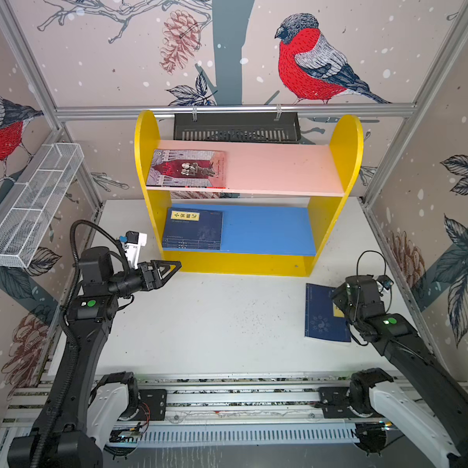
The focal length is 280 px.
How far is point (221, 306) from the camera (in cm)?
92.5
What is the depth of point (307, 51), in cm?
84.0
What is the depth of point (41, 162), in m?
0.84
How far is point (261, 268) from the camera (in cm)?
99.2
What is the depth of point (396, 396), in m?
0.59
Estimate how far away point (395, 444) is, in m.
0.69
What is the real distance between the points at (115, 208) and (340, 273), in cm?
94.1
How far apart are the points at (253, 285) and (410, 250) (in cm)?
56.6
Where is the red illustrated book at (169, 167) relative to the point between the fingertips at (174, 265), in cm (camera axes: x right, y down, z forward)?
-1.3, -25.2, -0.2
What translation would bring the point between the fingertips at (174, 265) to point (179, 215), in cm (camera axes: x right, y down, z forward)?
-1.4, -13.8, 20.4
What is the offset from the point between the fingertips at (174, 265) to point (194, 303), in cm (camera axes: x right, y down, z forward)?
3.3, 15.2, 19.5
